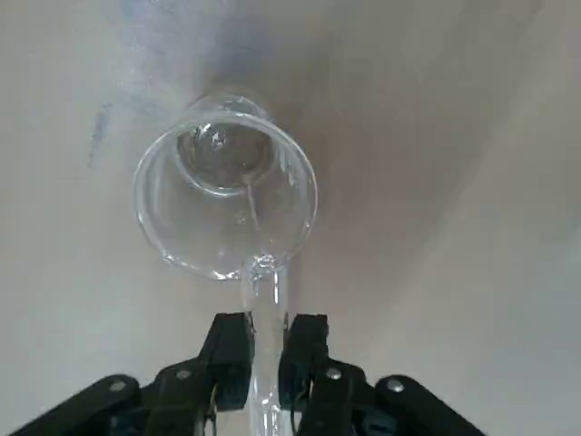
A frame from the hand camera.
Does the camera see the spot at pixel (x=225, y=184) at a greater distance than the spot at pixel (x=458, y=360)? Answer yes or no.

No.

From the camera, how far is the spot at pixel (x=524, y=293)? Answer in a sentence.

That's 337 millimetres.

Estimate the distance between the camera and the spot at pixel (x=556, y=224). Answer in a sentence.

The depth is 307 millimetres.

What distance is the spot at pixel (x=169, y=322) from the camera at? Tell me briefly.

Roughly 286 millimetres from the viewpoint.

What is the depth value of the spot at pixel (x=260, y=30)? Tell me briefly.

Roughly 207 millimetres from the viewpoint.

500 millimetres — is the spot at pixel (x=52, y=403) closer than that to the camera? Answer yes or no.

Yes.

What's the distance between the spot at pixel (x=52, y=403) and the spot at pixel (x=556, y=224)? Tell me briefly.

About 469 millimetres.

